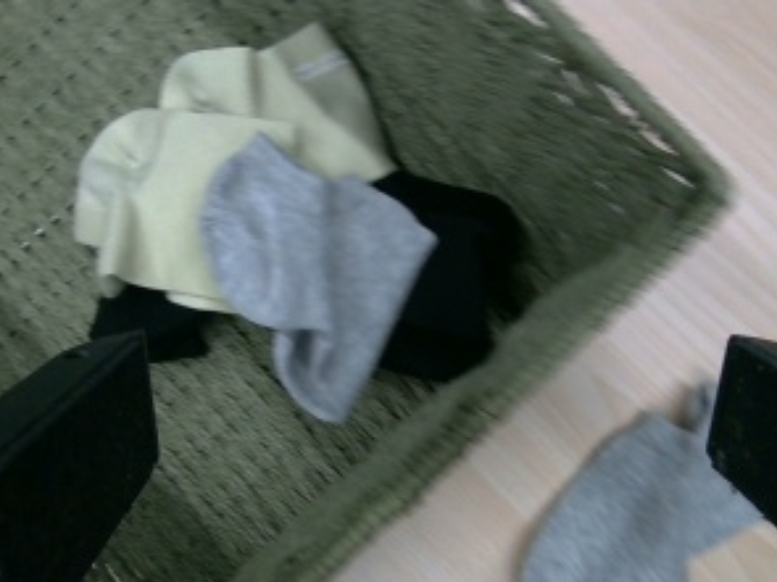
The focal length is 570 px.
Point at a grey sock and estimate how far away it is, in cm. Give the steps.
Pixel: (646, 506)
Endpoints: (574, 477), (685, 557)
Span in the image = sqrt((685 - 574)^2 + (557 - 477)^2) = 137 px
Physical span: about 6.2 cm
Depth = focal length * physical span / span in the image = 570 * 6.2 / 137 = 25.8 cm
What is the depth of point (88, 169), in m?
0.261
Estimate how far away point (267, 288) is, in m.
0.217
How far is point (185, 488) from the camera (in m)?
0.265
